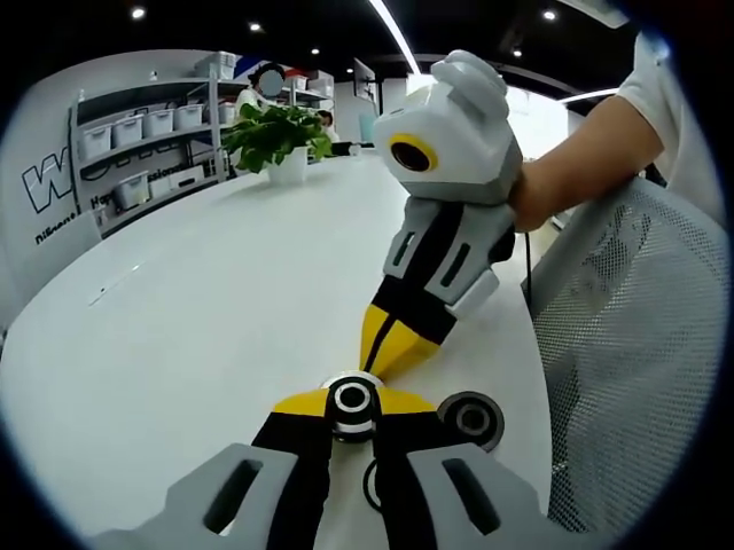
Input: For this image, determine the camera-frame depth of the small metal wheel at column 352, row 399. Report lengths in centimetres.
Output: Close to 12.7 cm.
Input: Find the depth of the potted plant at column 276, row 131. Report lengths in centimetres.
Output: I'd estimate 61.0 cm.
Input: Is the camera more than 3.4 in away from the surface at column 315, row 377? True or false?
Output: True.
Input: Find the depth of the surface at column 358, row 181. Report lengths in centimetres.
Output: Somewhere near 74.2 cm.
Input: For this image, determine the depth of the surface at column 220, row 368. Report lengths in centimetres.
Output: 15.4 cm, roughly.
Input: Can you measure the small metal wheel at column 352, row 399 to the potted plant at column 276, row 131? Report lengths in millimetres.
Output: About 755 mm apart.
